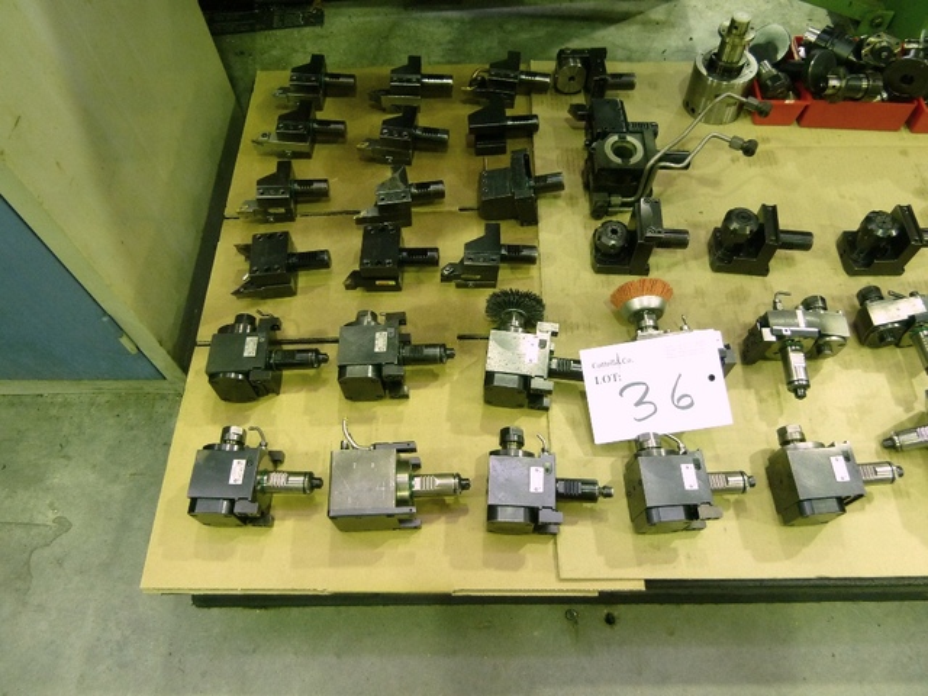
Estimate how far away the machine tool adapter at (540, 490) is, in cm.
85.8
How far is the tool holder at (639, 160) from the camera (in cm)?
110.9
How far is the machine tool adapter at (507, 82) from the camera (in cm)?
130.0
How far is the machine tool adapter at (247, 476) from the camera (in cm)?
92.9
